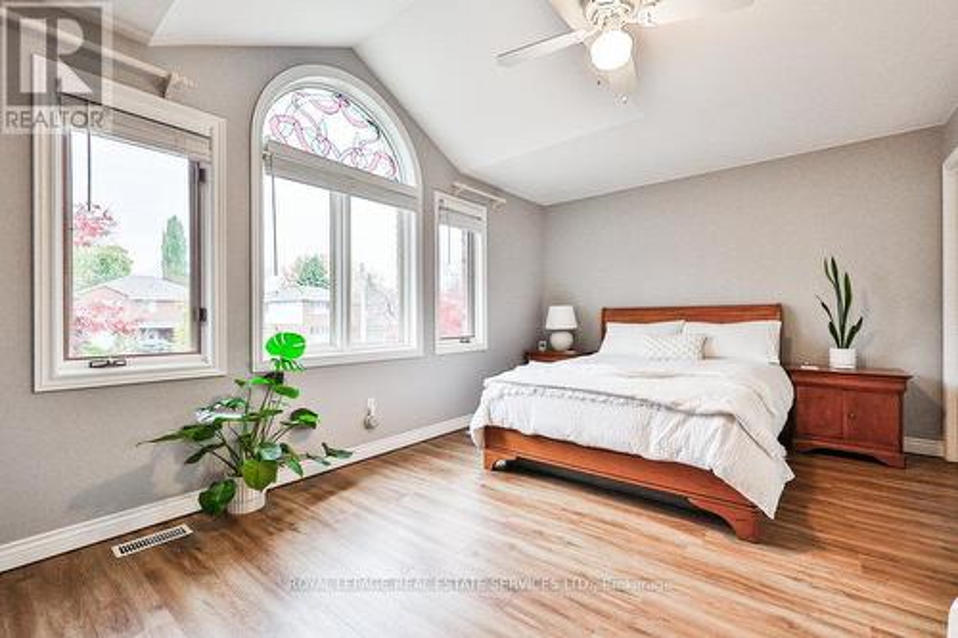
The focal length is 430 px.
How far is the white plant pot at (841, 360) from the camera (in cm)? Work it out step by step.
Opposite edges: (828, 358), (857, 358)
Real size ~ 22.3 cm
Size in pixels = 857 - 828 = 29 px
Depth = focal length * real size / size in pixels = 430 * 22.3 / 29 = 330.7 cm
